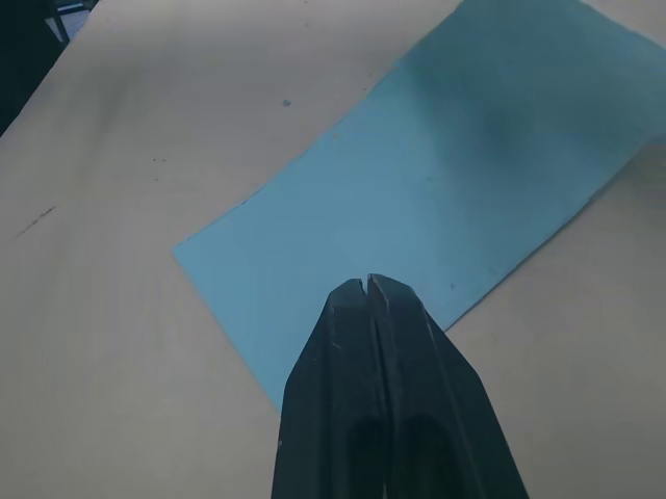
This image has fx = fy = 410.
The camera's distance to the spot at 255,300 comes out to 0.110 m.
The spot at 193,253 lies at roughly 0.122 m from the camera.
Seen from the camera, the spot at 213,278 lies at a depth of 0.116 m.
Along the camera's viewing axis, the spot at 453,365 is 0.066 m out.
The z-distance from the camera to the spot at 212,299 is 0.112 m.
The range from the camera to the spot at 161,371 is 0.105 m.
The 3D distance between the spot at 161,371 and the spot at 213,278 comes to 0.028 m.
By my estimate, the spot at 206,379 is 0.101 m from the camera.
